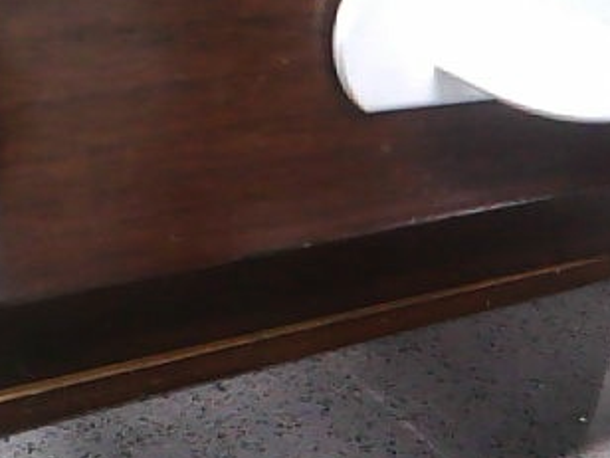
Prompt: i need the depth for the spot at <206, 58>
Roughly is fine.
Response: 152 millimetres

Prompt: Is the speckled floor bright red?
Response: No, it's grey.

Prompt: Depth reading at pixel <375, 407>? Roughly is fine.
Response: 336 millimetres

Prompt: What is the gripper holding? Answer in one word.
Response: Nothing

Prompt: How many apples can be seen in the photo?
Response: There are no apples in the photo.

